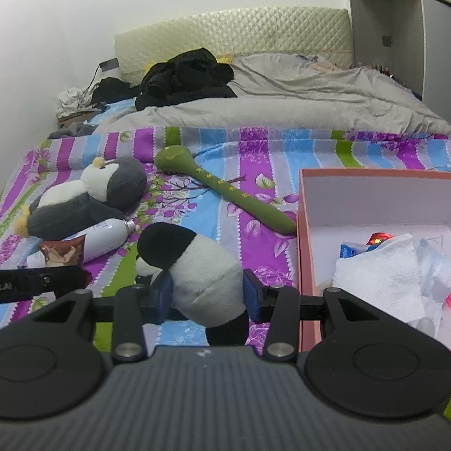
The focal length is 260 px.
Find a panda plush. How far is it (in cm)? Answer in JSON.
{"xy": [201, 272], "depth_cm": 13.6}
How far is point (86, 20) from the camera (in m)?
1.564
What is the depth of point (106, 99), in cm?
170.6
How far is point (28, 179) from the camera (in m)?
0.841
